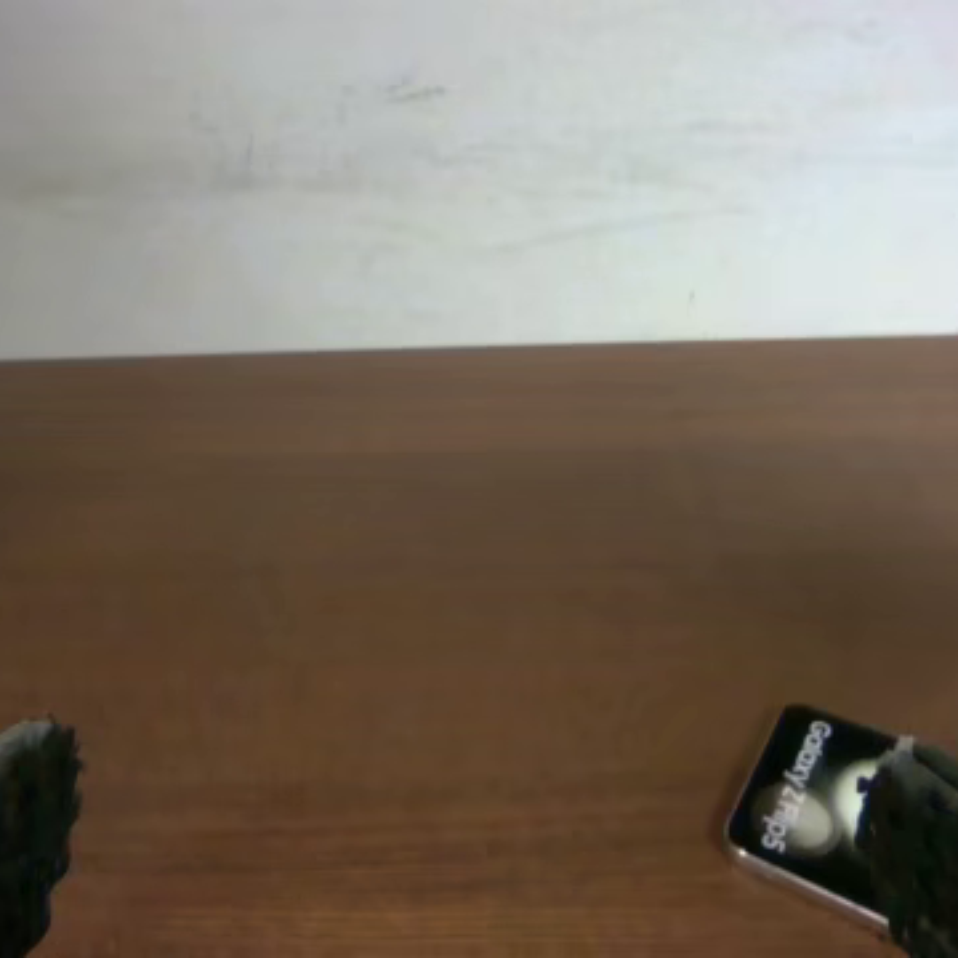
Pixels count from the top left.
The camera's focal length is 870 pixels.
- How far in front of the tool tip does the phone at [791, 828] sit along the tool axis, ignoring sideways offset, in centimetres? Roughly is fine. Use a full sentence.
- The along-axis distance from the fingertips to the phone at [791, 828] works out to 12 cm.
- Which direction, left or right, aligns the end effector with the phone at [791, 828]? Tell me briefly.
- The phone at [791, 828] is positioned to the gripper's right.
